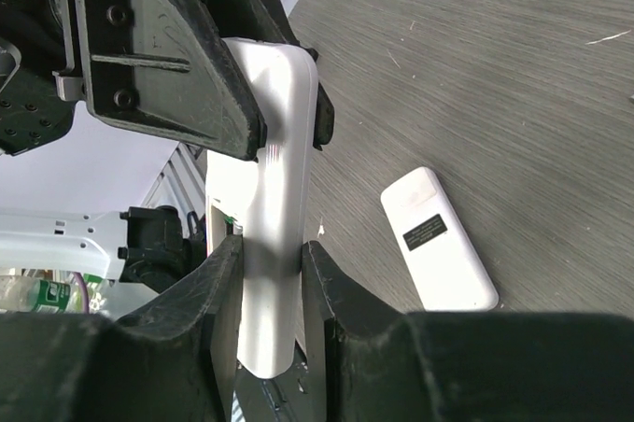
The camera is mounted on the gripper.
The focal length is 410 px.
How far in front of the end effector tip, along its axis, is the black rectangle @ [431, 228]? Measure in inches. about 4.5 in
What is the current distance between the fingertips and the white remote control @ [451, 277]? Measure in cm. about 21.7 cm
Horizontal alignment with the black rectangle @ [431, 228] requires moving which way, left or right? right
